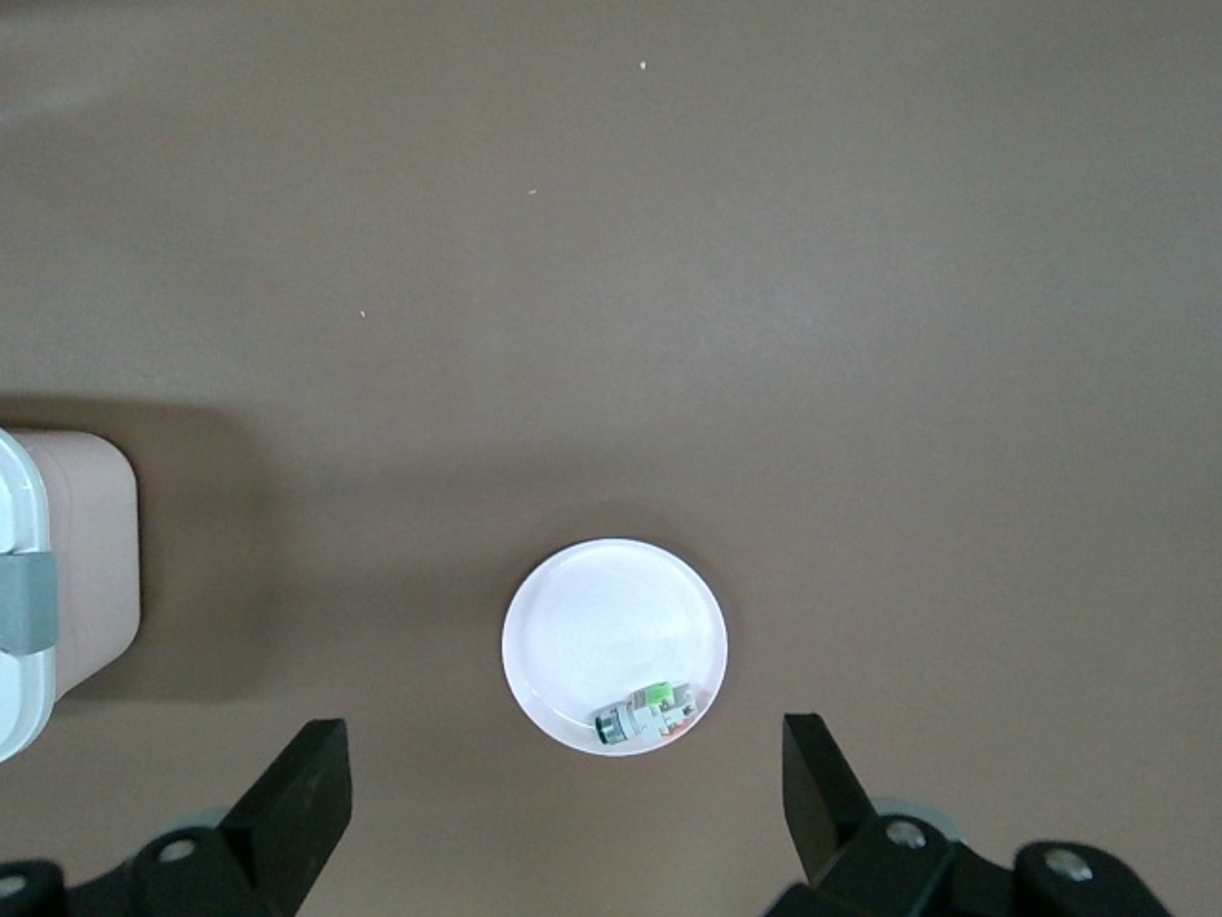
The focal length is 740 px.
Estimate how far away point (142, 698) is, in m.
0.632
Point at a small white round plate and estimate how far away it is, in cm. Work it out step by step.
Position in the image: (613, 616)
Edge pixels: (503, 647), (726, 647)
Size in the image = 726 - 503 = 223 px
True size ~ 18.4 cm
Depth = focal length * true size / size in the image = 740 * 18.4 / 223 = 61.1 cm
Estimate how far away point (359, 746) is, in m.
0.633
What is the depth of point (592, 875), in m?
0.642
